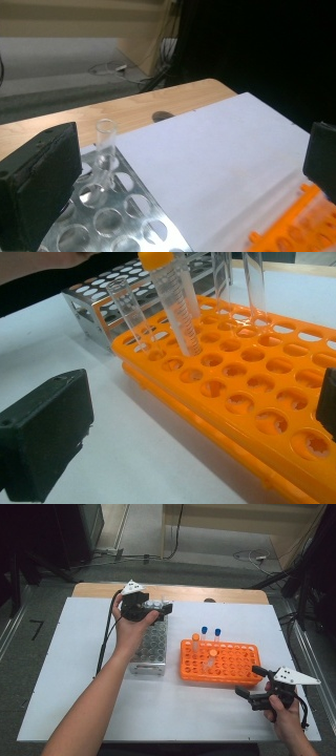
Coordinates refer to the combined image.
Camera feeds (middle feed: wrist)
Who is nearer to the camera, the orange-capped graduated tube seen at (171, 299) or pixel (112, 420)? orange-capped graduated tube seen at (171, 299)
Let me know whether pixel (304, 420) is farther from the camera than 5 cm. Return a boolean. True
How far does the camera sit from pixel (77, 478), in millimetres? 188
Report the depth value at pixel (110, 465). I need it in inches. 7.4
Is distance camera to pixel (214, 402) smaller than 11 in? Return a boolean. True
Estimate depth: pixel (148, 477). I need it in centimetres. 17.3
